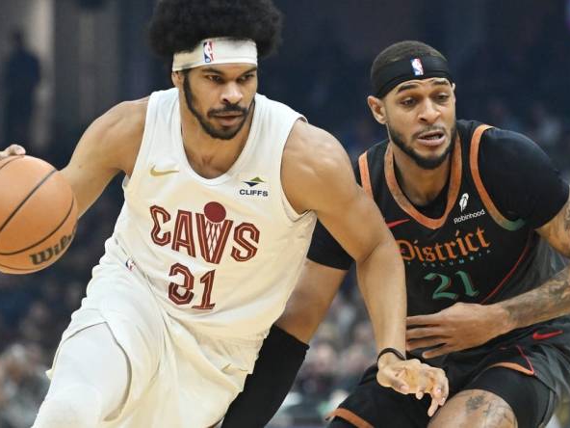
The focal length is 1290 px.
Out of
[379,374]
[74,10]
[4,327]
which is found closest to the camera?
[379,374]

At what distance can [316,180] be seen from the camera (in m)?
4.75

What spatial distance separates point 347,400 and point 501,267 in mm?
812

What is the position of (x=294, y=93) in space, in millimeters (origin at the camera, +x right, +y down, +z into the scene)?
(122, -1594, 17109)

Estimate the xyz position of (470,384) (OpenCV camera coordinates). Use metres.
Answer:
(0.71, 0.65, 4.90)

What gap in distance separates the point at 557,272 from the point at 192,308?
146 centimetres

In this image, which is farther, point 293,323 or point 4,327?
point 4,327

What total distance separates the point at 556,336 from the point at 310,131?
4.24ft

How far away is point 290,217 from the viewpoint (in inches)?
192

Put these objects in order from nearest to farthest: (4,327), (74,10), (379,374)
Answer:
(379,374) < (4,327) < (74,10)

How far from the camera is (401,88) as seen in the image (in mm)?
5008

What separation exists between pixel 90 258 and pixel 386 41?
208 inches

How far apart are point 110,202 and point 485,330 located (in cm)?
1188

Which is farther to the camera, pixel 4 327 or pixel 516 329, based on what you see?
pixel 4 327

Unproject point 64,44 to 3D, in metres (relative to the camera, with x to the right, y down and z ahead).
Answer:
(-3.02, -2.31, 17.59)

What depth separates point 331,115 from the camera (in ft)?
55.1

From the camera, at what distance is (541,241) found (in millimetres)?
5116

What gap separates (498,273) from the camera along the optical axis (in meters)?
5.07

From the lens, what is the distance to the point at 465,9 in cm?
1717

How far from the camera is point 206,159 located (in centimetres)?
490

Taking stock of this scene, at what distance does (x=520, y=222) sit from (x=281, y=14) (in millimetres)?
1261

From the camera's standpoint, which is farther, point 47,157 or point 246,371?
point 47,157

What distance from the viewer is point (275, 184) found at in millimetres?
4805
